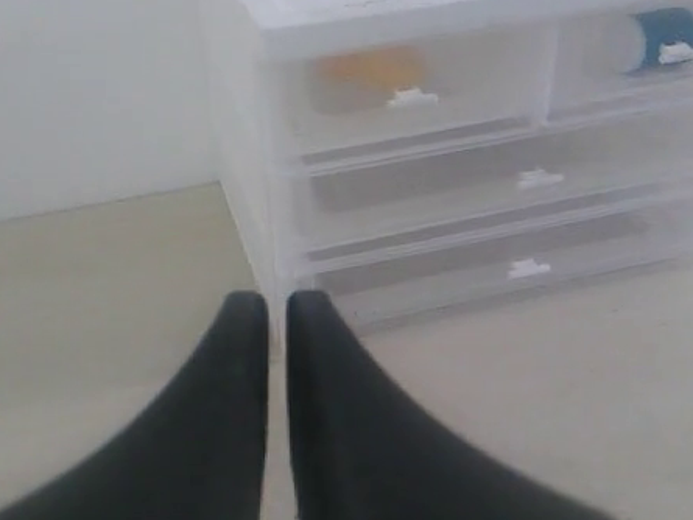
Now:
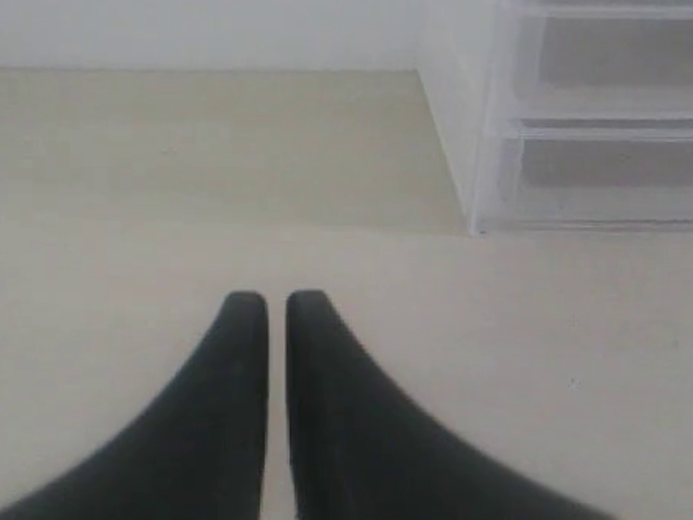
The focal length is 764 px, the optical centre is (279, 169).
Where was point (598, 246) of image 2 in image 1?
[392, 345]
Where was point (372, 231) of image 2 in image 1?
hidden
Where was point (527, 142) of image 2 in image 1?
[314, 275]
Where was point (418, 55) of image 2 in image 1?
[217, 166]
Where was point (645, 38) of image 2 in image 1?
[392, 173]
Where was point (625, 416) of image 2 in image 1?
out of view
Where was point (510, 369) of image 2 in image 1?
hidden
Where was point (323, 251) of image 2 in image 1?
hidden
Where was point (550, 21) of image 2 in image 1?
[312, 173]
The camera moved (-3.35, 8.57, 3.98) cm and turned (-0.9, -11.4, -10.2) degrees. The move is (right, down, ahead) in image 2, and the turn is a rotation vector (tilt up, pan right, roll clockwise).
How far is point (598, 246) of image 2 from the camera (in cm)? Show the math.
Match in image 1: (392, 345)
Lens distortion: small
Corrected for the turn = (392, 345) rotated by (0.9, 11.4, 10.2) degrees = (518, 372)
Shift in y = 372 - 246 = 126 px
Pixels from centre = 372 - 169 = 203 px
Depth = (focal length * move down - pixels from centre * move ahead) / shift = (764 * 8.57 - 203 * 3.98) / 126 = (6547.48 - 807.94) / 126 = 5739.54 / 126 = 45.6 cm
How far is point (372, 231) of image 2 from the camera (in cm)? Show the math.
Match in image 1: hidden, so can't triangulate
Depth by eye ~ 46.9 cm
